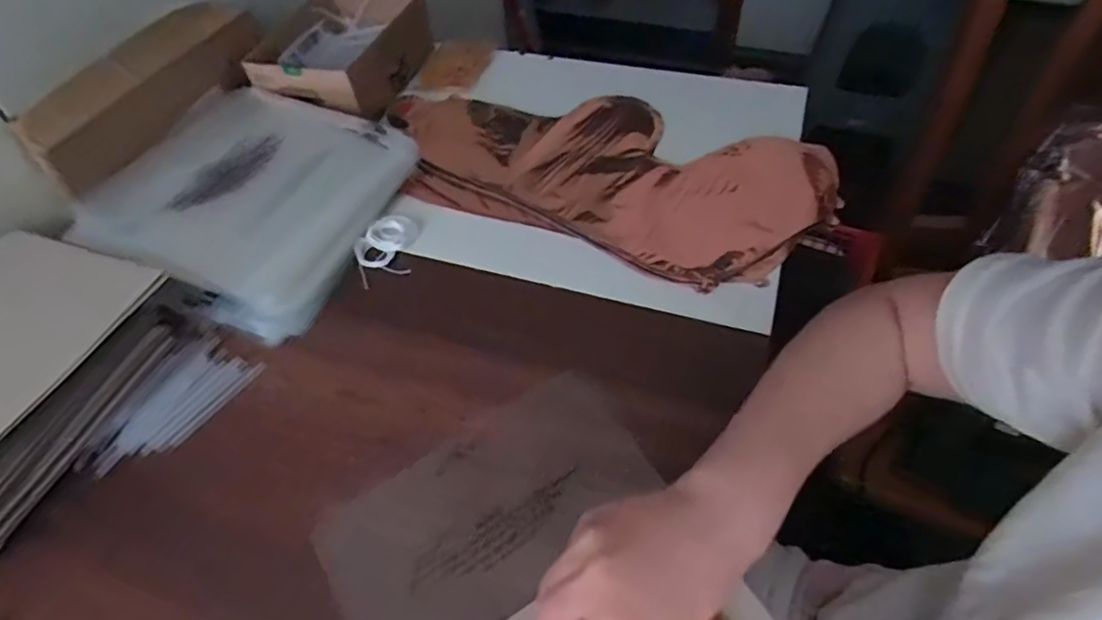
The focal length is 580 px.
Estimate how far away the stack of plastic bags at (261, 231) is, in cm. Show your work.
Endpoints: (88, 192), (316, 316)
Actual span ≈ 23.3 cm
Apparent span = √((316 - 88)² + (316 - 192)²) = 260 px
Distance = focal length × actual span / apparent span = 580 × 23.3 / 260 = 52.0 cm
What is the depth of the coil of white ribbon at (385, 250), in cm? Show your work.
Endpoints: (417, 222), (364, 288)
Actual span ≈ 7.4 cm
Apparent span = √((417 - 364)² + (288 - 222)²) = 85 px
Distance = focal length × actual span / apparent span = 580 × 7.4 / 85 = 50.5 cm
